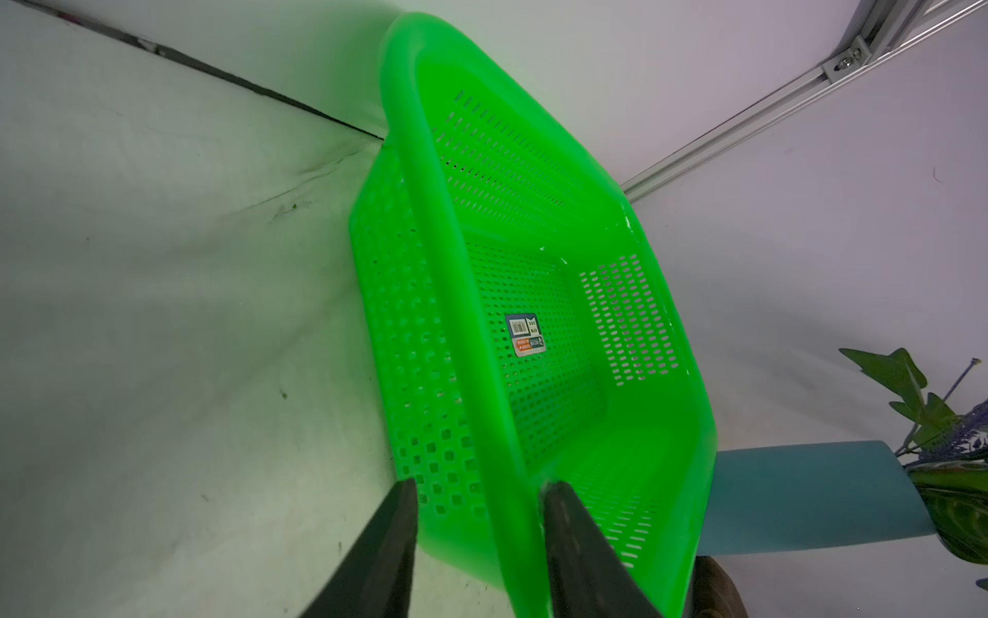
gripper tip distance to the green basket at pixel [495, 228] - 24 cm.
